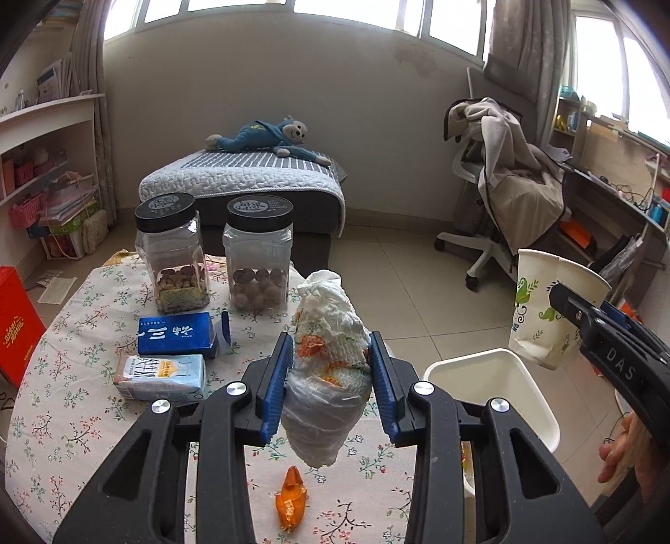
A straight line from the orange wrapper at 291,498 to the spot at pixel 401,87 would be 139.1 centimetres long.
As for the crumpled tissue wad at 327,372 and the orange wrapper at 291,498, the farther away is the orange wrapper.
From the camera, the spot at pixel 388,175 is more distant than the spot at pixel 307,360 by 112.1 centimetres.
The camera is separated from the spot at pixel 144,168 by 96.4 centimetres.
